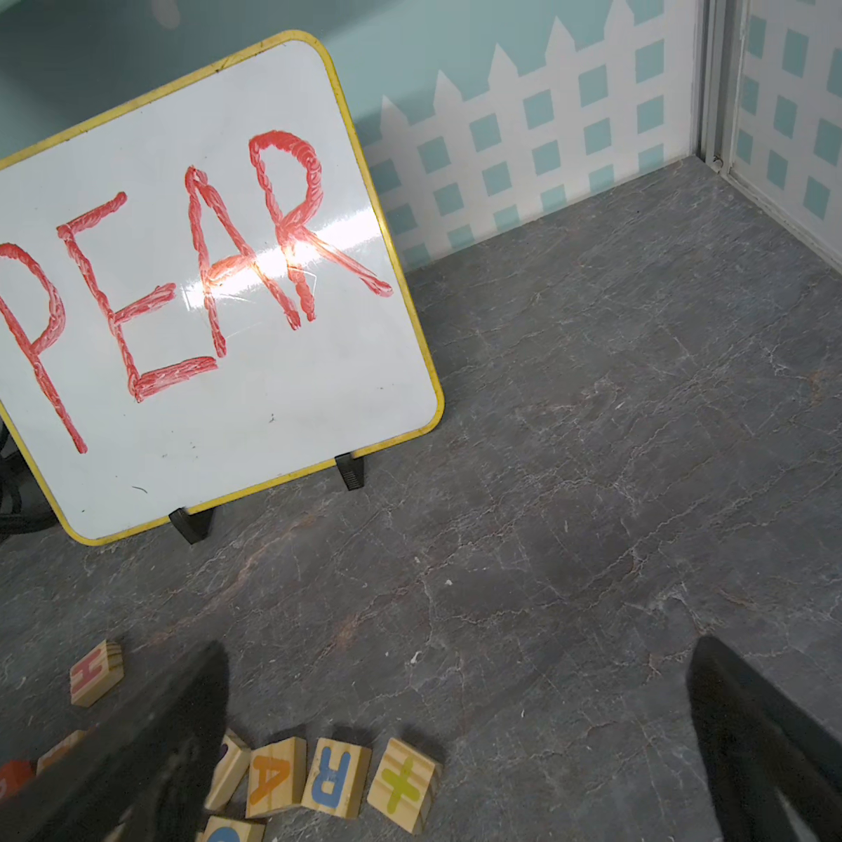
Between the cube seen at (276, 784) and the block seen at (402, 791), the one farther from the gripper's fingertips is the cube.
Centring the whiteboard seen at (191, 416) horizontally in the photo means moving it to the right.
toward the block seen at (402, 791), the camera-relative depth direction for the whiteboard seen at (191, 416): closer
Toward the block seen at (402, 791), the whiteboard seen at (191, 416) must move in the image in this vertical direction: down.
